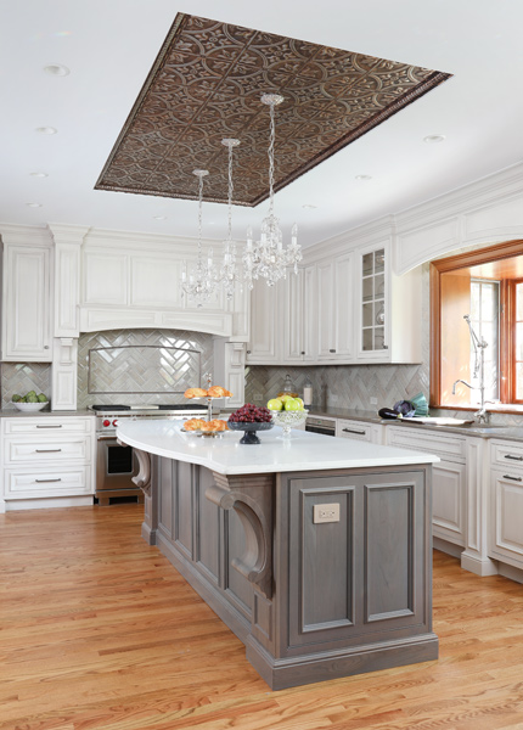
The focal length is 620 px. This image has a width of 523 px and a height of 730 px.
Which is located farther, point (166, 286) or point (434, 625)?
point (166, 286)

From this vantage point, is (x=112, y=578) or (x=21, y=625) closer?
(x=21, y=625)

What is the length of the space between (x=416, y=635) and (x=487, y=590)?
3.62 ft

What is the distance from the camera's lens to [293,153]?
4.03m

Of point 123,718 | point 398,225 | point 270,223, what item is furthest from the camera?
point 398,225

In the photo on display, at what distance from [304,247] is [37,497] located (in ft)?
12.2

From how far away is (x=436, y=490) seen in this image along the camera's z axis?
4.32 meters

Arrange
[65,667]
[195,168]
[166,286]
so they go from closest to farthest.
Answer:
[65,667] < [195,168] < [166,286]

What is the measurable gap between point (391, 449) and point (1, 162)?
3178 millimetres

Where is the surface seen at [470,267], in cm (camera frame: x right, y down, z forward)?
(166, -78, 492)

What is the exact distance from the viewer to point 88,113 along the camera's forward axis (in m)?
3.36

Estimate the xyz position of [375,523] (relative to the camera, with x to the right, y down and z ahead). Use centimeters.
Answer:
(48, 67, 263)

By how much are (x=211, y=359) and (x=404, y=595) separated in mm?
4517

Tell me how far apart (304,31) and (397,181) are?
2054 mm

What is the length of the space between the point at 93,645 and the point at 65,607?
0.53 m

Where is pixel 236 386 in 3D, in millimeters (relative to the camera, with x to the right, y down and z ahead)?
(-265, 227, 6594)

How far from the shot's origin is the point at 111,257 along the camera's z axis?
6.11m

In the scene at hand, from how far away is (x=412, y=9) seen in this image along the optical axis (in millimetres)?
2363

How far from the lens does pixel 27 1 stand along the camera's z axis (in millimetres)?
2352

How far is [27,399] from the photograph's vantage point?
5.86 m

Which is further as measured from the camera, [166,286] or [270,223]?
[166,286]

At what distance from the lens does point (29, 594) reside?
349cm

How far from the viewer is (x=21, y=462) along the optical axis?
18.2 ft
